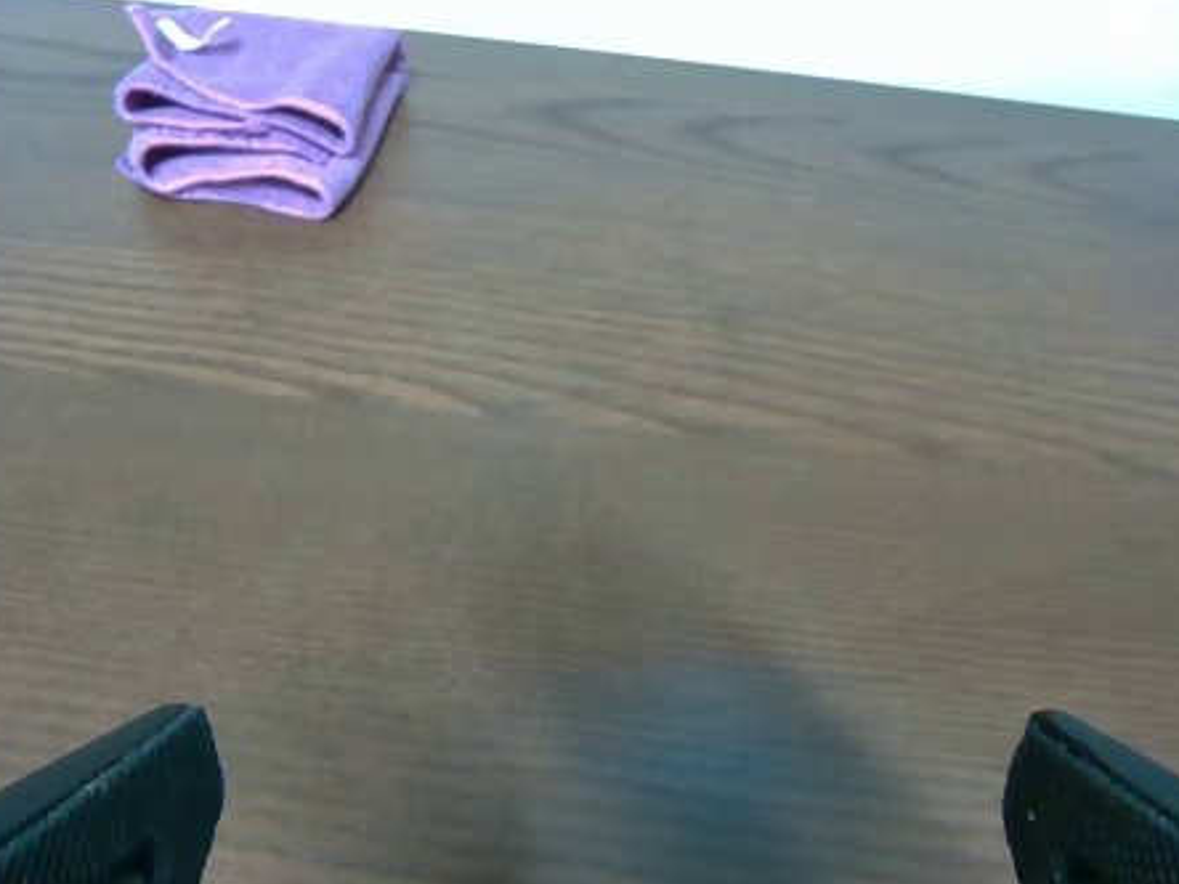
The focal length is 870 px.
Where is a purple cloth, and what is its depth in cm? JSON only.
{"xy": [261, 112], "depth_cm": 37.9}
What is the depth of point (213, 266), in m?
0.366
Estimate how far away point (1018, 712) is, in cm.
25.4
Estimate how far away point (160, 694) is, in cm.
23.2
